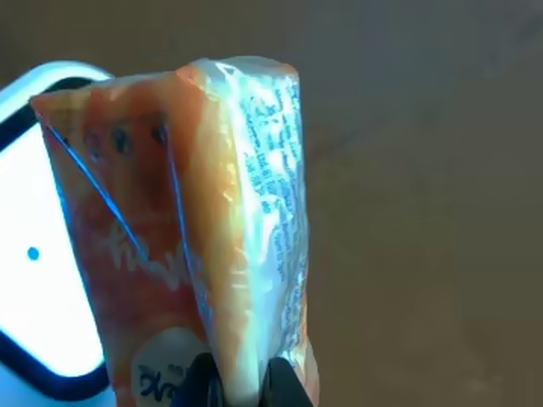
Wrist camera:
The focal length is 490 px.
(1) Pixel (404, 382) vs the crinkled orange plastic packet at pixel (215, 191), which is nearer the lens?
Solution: That would be the crinkled orange plastic packet at pixel (215, 191).
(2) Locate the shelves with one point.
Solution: This photo doesn't show any shelves.
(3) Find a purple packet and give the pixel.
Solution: No purple packet in view, so I can't say.
